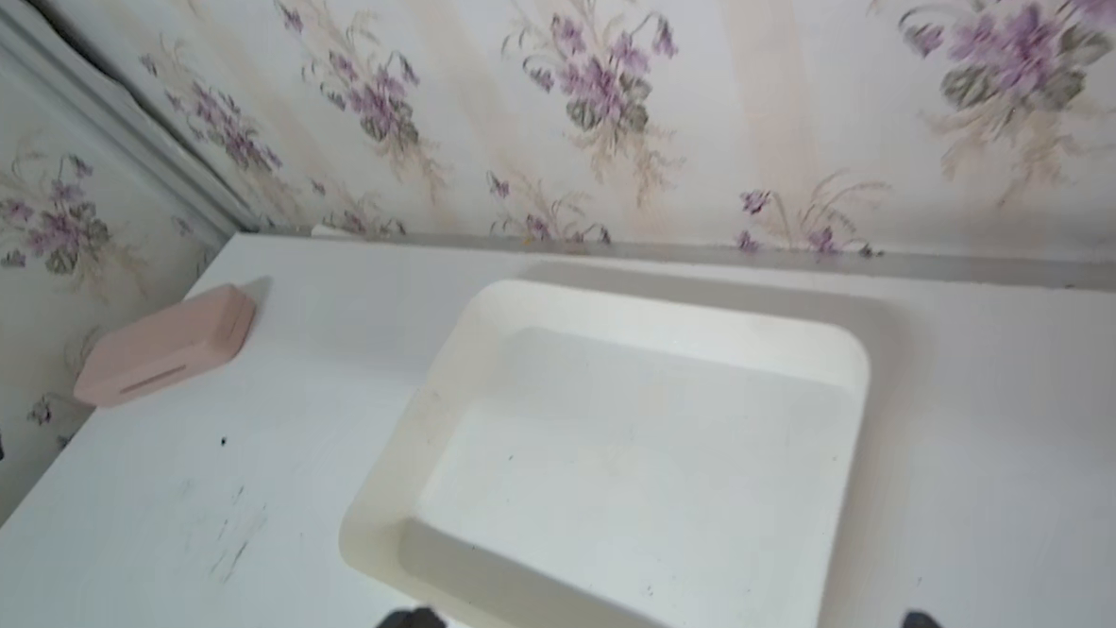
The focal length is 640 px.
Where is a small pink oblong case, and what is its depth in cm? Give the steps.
Position in the image: (176, 344)
Endpoints: (75, 387), (255, 310)
Span in the image = sqrt((255 - 75)^2 + (387 - 310)^2) = 196 px
Physical span: about 17.1 cm
Distance from the camera = focal length * physical span / span in the image = 640 * 17.1 / 196 = 55.8 cm
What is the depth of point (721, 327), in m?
0.372
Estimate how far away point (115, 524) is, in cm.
49.3
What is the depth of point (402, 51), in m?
0.435
